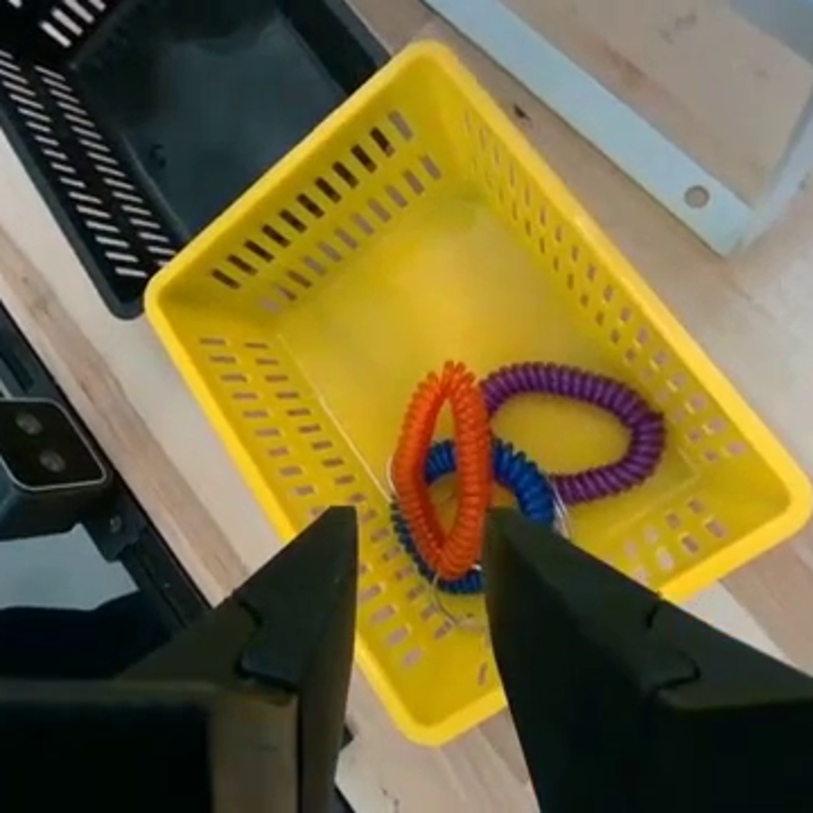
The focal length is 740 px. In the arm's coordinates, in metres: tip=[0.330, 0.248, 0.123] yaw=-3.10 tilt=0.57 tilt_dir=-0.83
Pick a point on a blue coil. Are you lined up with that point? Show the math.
Blue coil: pixel (522, 482)
Where the gripper would land: (544, 495)
Error right in the picture ≈ -0.003 m
Error up in the picture ≈ 0.004 m
Picture right, in the arm's axes = (cos(yaw), sin(yaw)) = (cos(-3.10), sin(-3.10)) = (-0.999, -0.042)
Picture up, in the arm's axes = (-sin(yaw), cos(yaw)) = (0.042, -0.999)
Move = error right * picture right + error up * picture up = -0.003 * (-0.999, -0.042) + 0.004 * (0.042, -0.999) = (0.003, -0.004) m
Goal = tip + move = (0.330, 0.248) + (0.003, -0.004) = (0.333, 0.244) m
Length of the move = sqrt(0.003^2 + (-0.004)^2) = 0.005 m
Lined up (within 0.02 m)? 0.005 < 0.02, so yes
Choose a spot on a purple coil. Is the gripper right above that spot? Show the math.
Purple coil: pixel (554, 380)
Where the gripper would land: (544, 495)
Error right in the picture ≈ 0.004 m
Error up in the picture ≈ 0.035 m
Picture right, in the arm's axes = (cos(yaw), sin(yaw)) = (cos(-3.10), sin(-3.10)) = (-0.999, -0.042)
Picture up, in the arm's axes = (-sin(yaw), cos(yaw)) = (0.042, -0.999)
Move = error right * picture right + error up * picture up = 0.004 * (-0.999, -0.042) + 0.035 * (0.042, -0.999) = (-0.003, -0.035) m
Goal = tip + move = (0.330, 0.248) + (-0.003, -0.035) = (0.327, 0.213) m
Length of the move = sqrt((-0.003)^2 + (-0.035)^2) = 0.035 m
Lined up (within 0.02 m)? 0.035 >= 0.02, so no
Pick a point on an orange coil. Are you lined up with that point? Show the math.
Orange coil: pixel (448, 549)
Where the gripper would land: (544, 495)
Error right in the picture ≈ -0.025 m
Error up in the picture ≈ -0.016 m
Picture right, in the arm's axes = (cos(yaw), sin(yaw)) = (cos(-3.10), sin(-3.10)) = (-0.999, -0.042)
Picture up, in the arm's axes = (-sin(yaw), cos(yaw)) = (0.042, -0.999)
Move = error right * picture right + error up * picture up = -0.025 * (-0.999, -0.042) + (-0.016) * (0.042, -0.999) = (0.024, 0.017) m
Goal = tip + move = (0.330, 0.248) + (0.024, 0.017) = (0.354, 0.265) m
Length of the move = sqrt(0.024^2 + 0.017^2) = 0.029 m
Lined up (within 0.02 m)? 0.029 >= 0.02, so no
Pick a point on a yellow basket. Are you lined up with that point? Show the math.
Yellow basket: pixel (407, 251)
Where the gripper would land: (544, 495)
Error right in the picture ≈ -0.045 m
Error up in the picture ≈ 0.082 m
Picture right, in the arm's axes = (cos(yaw), sin(yaw)) = (cos(-3.10), sin(-3.10)) = (-0.999, -0.042)
Picture up, in the arm's axes = (-sin(yaw), cos(yaw)) = (0.042, -0.999)
Move = error right * picture right + error up * picture up = -0.045 * (-0.999, -0.042) + 0.082 * (0.042, -0.999) = (0.048, -0.080) m
Goal = tip + move = (0.330, 0.248) + (0.048, -0.080) = (0.378, 0.168) m
Length of the move = sqrt(0.048^2 + (-0.080)^2) = 0.093 m
Lined up (within 0.02 m)? 0.093 >= 0.02, so no
